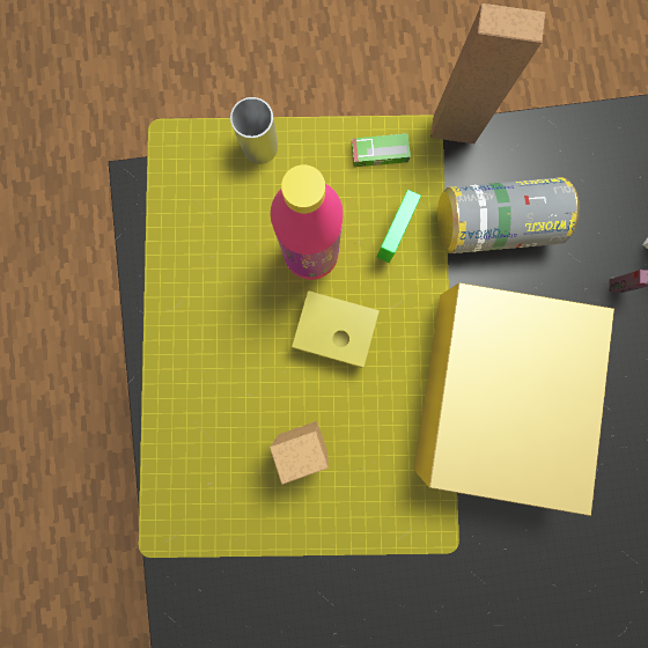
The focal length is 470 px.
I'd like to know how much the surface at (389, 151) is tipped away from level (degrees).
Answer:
0
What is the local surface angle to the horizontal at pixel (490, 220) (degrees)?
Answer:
22
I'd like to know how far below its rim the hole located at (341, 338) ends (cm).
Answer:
1.5
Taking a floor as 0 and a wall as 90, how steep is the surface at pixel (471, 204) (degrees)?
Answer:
8
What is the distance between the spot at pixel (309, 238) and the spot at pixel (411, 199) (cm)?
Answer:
15.5
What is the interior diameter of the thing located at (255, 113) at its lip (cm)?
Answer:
3.9
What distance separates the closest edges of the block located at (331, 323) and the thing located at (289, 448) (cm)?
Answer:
6.6
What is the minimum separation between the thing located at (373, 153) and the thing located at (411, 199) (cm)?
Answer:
4.6
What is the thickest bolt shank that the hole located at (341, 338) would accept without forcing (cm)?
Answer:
1.7
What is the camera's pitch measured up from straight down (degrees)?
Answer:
5
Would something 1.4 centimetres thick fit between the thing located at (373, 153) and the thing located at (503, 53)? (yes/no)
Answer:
Yes
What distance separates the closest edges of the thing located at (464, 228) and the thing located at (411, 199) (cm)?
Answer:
2.3
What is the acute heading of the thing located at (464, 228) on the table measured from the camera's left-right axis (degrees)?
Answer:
5
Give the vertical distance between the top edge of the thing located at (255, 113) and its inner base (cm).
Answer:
5.7
